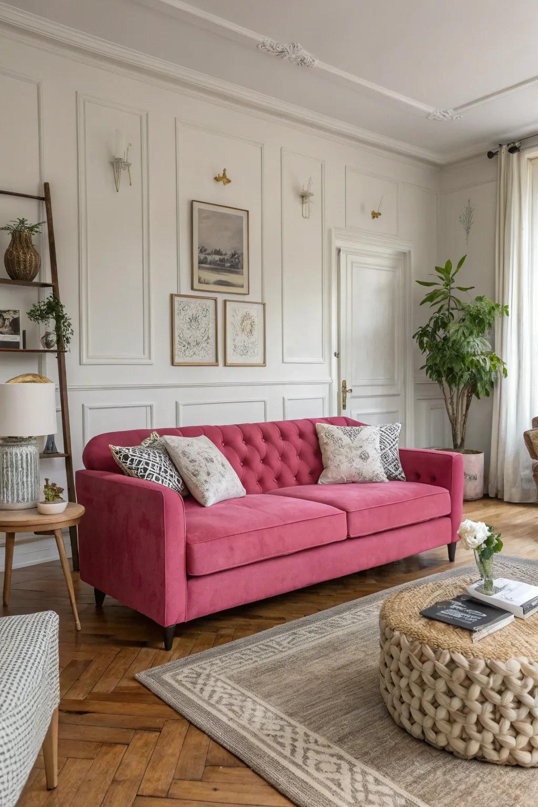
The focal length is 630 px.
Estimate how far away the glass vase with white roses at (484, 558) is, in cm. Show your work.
Endpoints: (462, 521), (494, 590)
Actual size ≈ 25.1 cm
Size in pixels = √((494 − 462)² + (590 − 521)²) = 76 px
Distance from the camera = focal length × actual size ÷ size in pixels = 630 × 25.1 ÷ 76 = 208.1 cm
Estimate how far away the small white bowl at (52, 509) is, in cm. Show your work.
Endpoints: (37, 507), (66, 507)
Actual size ≈ 12.7 cm
Size in pixels = 66 − 37 = 29 px
Distance from the camera = focal length × actual size ÷ size in pixels = 630 × 12.7 ÷ 29 = 275.9 cm
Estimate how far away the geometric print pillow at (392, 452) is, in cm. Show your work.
Endpoints: (389, 424), (393, 480)
Actual size ≈ 35.3 cm
Size in pixels = √((393 − 389)² + (480 − 424)²) = 56 px
Distance from the camera = focal length × actual size ÷ size in pixels = 630 × 35.3 ÷ 56 = 397.1 cm
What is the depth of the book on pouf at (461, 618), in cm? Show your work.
Endpoints: (420, 613), (514, 619)
Actual size ≈ 29.3 cm
Size in pixels = √((514 − 420)² + (619 − 613)²) = 94 px
Distance from the camera = focal length × actual size ÷ size in pixels = 630 × 29.3 ÷ 94 = 196.4 cm
